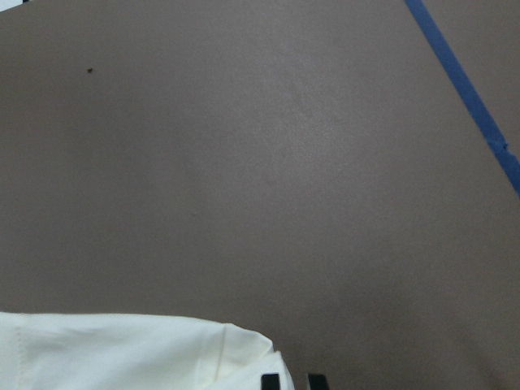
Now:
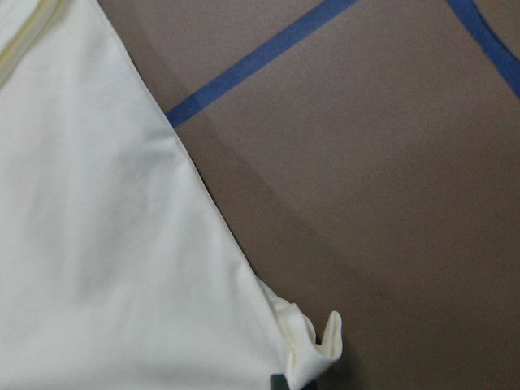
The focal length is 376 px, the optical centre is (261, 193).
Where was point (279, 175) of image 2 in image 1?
out of view
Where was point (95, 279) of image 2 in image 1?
out of view
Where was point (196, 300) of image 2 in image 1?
out of view
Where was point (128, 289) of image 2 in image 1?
out of view
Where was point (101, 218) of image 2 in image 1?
out of view
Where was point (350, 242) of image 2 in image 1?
out of view
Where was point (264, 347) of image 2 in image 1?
out of view
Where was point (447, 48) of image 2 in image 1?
out of view
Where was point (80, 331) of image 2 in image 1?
out of view
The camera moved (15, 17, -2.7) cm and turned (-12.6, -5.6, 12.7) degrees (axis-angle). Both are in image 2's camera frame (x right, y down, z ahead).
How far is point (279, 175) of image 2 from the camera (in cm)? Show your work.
In image 1: out of view, so can't triangulate
Estimated depth ≈ 19.2 cm
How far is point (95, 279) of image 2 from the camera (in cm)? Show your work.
In image 1: out of view, so can't triangulate
Estimated depth ≈ 20.9 cm
